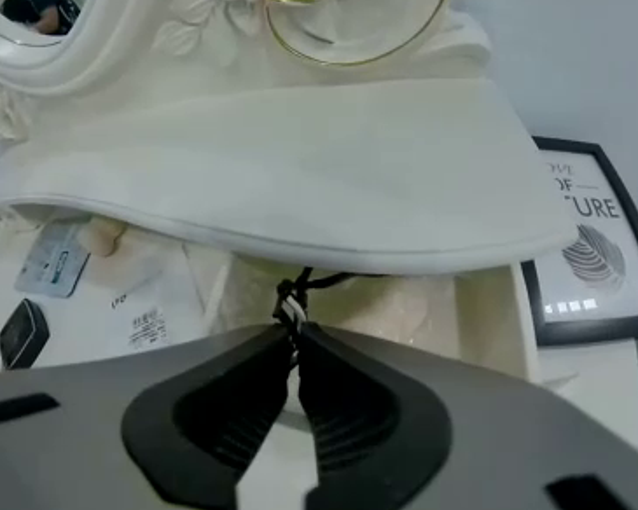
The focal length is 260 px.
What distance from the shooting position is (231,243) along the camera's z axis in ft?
0.391

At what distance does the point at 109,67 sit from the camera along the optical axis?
0.150 m

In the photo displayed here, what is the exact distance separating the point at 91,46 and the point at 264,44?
15.4cm

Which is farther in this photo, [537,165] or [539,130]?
[539,130]

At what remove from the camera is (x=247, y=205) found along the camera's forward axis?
12.3 cm

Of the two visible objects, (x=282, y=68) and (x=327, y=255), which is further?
(x=282, y=68)

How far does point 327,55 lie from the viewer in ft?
0.465

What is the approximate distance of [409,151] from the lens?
12.4cm

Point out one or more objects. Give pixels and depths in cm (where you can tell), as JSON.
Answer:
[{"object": "cream drawer", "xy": [415, 310]}, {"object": "black compact", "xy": [23, 332]}, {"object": "white sachet", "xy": [145, 325], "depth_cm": 19.3}, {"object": "framed sign", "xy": [596, 243]}, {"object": "thin black-and-white pull cord", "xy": [291, 296]}]

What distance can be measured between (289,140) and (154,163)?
9.7cm

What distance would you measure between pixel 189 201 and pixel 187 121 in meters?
0.091

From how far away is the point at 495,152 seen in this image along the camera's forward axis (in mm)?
115

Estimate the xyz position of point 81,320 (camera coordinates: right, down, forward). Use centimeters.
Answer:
(-22.3, 7.5, 20.2)

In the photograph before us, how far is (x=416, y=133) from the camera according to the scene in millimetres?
129

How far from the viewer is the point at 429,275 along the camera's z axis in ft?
0.340

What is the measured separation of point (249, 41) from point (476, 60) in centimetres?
15.8

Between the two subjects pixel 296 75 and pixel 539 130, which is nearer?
pixel 296 75

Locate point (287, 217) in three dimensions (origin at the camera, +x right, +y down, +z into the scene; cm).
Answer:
(-1.4, -1.7, 11.6)
